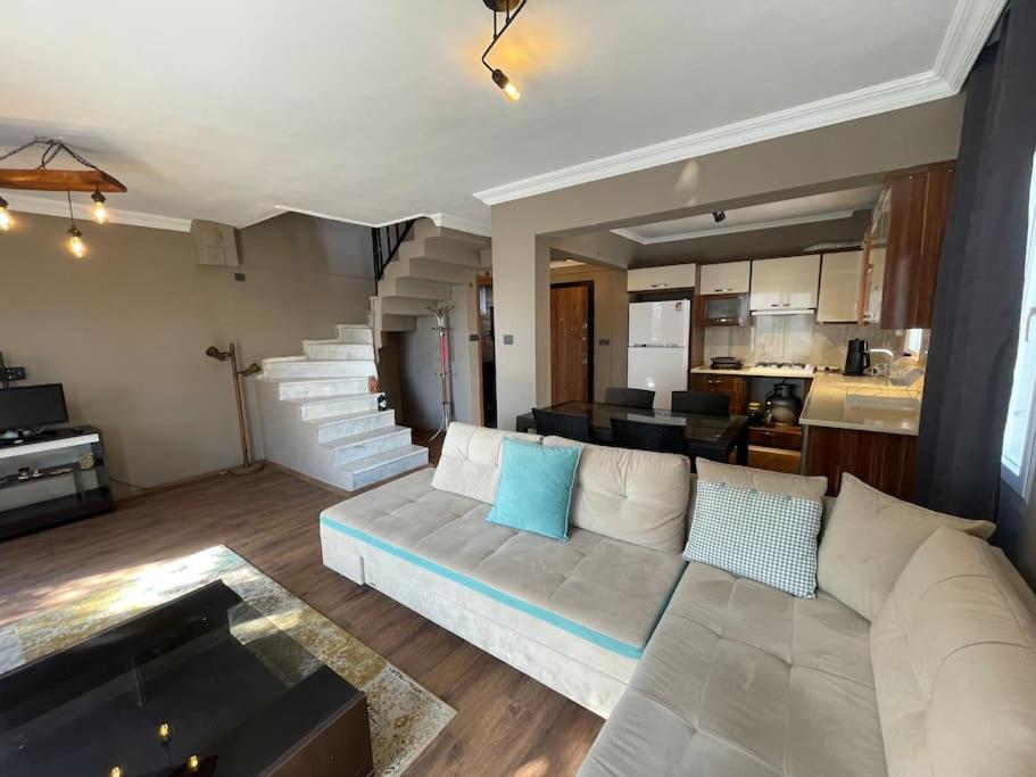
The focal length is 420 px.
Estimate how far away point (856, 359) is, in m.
4.273
